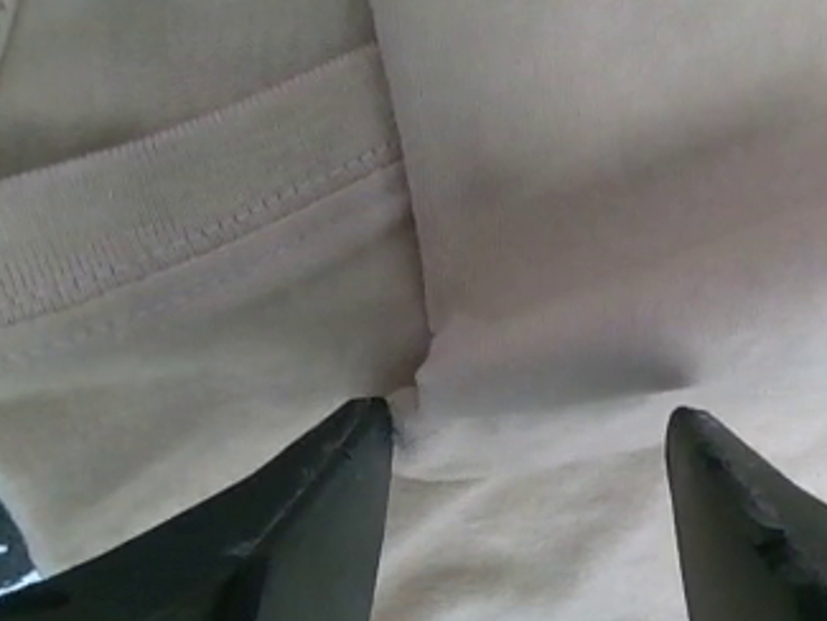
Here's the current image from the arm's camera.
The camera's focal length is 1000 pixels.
In gripper-forward terms, how far away is the cloth located at 550,67 from the tips? Measure in millimetres. Format: JSON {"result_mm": 36}
How far sideways must you move the gripper to be aligned with the cloth located at 550,67? Measure in millimetres. Format: JSON Use signs: + is right. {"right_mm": 3}
